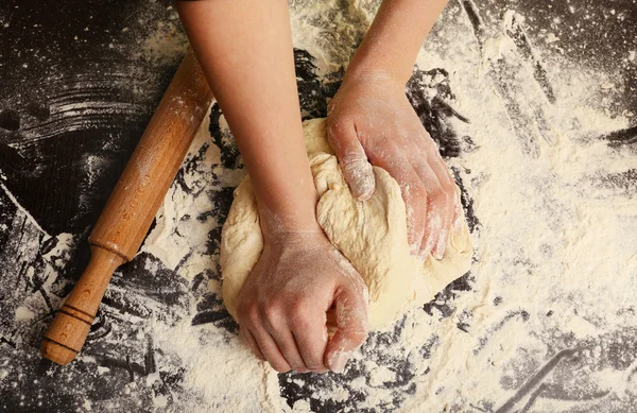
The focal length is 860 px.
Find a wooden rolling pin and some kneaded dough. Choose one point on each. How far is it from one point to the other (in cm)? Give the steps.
Wooden rolling pin: at (132, 205), depth ≈ 73.1 cm
Kneaded dough: at (350, 236), depth ≈ 71.7 cm
Difference across the image ≈ 18.8 cm
Depth difference = 73.1 − 71.7 = 1.4 cm
Distance = √(difference across the image² + depth difference²) = √(18.8² + 1.4²) = 18.9 cm
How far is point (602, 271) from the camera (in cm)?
78.8
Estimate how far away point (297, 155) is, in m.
0.690
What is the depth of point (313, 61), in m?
0.838
